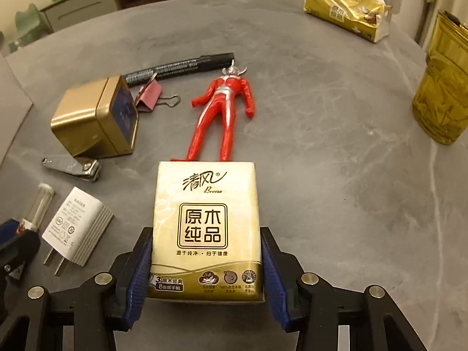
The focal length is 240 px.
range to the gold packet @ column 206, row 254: 10.0 centimetres
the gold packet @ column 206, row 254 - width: 4.9 centimetres
